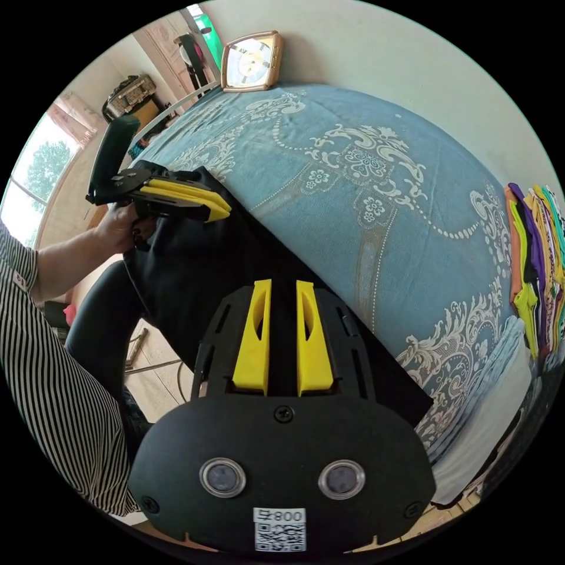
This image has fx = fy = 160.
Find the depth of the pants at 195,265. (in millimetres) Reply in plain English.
Estimated at 296 mm.

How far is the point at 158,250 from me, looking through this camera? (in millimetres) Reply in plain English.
Depth: 317 mm.

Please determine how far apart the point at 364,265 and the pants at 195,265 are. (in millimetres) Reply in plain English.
It comes to 311 mm.

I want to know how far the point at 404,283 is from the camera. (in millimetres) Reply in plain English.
Estimated at 238 mm.

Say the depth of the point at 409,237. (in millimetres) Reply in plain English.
That's 250 mm.

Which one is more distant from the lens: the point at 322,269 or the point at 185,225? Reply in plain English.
The point at 185,225 is further.

